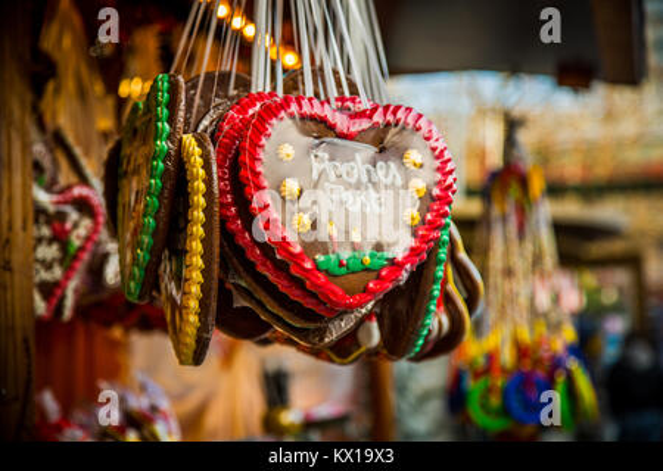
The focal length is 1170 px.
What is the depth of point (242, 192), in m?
0.800
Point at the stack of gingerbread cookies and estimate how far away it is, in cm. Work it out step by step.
Pixel: (289, 222)
Edges: (106, 164), (481, 284)
Size in the image = √((481 - 106)² + (284 - 164)²) = 394 px
Physical size ≈ 27.5 cm
Distance from the camera = focal length · physical size / size in the image = 1170 · 27.5 / 394 = 81.7 cm
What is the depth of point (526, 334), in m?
1.842
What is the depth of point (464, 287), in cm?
96.3
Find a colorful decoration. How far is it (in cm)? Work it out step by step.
Pixel: (520, 317)
Edges: (511, 128), (526, 434)
Size in the image = √((526 - 511)² + (434 - 128)²) = 306 px
Physical size ≈ 49.1 cm
Distance from the camera = focal length · physical size / size in the image = 1170 · 49.1 / 306 = 187.7 cm
